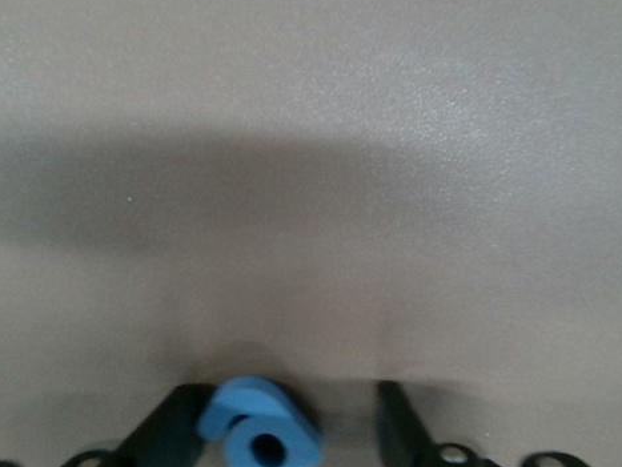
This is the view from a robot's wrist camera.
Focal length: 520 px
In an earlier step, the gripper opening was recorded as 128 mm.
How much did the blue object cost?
I can't tell its price from the photo.
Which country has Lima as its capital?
Peru
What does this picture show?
It shows a curved blue object with a round hole near the black fingers of a gripper, over a plain greyish surface.
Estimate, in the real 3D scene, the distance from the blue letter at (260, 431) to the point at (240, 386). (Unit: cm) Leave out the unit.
1.4
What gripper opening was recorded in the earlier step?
128 mm
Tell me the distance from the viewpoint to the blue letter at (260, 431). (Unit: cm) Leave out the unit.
14.5
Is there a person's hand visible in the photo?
No, there isn't.
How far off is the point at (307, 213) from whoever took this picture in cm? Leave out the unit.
14.3
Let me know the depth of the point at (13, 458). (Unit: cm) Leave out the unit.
15.5
